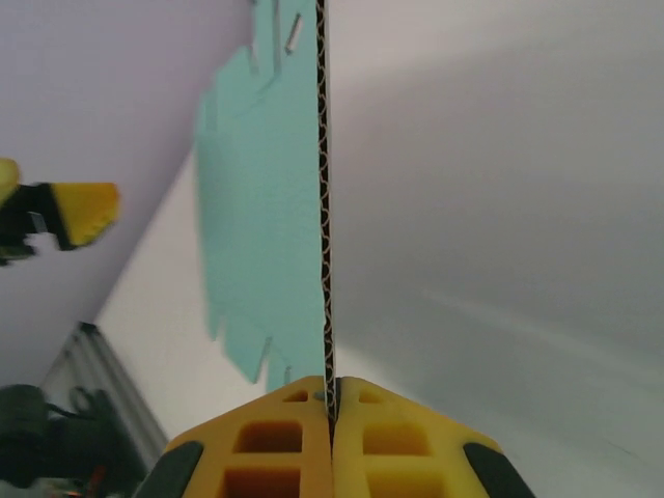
| the surface at (95, 467) camera distance | 18 inches |
| the surface at (383, 44) camera distance | 19 inches |
| the surface at (469, 379) camera distance | 10 inches |
| the surface at (375, 16) camera distance | 21 inches |
